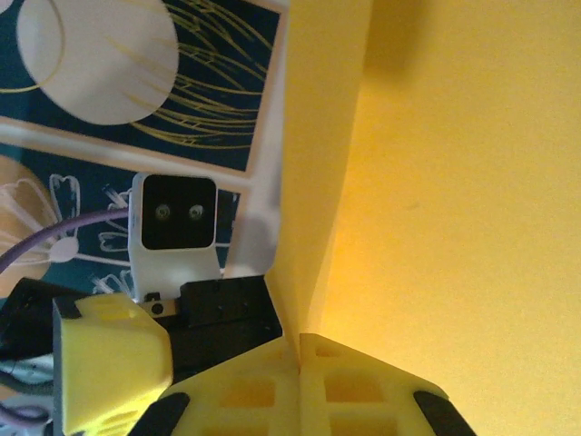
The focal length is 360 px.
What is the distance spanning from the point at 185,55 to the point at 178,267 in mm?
568

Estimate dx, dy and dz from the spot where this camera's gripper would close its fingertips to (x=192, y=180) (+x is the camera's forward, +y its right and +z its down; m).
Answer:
(0.113, -0.059, -0.058)

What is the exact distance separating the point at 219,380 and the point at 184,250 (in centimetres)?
14.7

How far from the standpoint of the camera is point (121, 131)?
2.118ft

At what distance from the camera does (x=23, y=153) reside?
1.995ft

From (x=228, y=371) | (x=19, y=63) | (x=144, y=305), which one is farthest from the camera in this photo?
(x=19, y=63)

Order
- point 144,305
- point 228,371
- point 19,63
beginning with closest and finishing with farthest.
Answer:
1. point 228,371
2. point 144,305
3. point 19,63

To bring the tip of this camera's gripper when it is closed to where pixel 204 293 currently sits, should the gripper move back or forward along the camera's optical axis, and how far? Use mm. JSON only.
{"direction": "forward", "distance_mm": 104}

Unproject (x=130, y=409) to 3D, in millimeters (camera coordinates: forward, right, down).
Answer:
(109, -49, 58)

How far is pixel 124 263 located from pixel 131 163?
186 mm

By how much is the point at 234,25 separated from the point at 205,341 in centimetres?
64.1

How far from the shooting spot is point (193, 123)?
2.213ft

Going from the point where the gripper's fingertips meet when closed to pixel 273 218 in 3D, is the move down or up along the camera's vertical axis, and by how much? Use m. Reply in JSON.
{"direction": "up", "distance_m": 0.042}

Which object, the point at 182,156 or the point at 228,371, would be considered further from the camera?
the point at 182,156

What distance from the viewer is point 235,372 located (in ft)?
0.23

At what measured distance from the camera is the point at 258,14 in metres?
0.67

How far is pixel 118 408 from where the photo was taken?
0.11m

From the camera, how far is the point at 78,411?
0.350ft

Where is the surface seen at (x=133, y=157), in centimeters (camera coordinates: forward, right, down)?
(65.8, -28.8, -11.9)

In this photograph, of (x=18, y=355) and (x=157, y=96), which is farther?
(x=157, y=96)

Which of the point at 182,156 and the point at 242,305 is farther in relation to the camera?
the point at 182,156

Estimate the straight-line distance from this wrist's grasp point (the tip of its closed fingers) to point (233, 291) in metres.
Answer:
0.12

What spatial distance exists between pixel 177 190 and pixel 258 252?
0.55 meters

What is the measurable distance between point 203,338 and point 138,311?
6.6 centimetres

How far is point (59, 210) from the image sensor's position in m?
0.64

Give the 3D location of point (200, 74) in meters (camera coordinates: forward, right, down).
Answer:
(0.662, -0.167, -0.274)

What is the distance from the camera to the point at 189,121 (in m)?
0.67
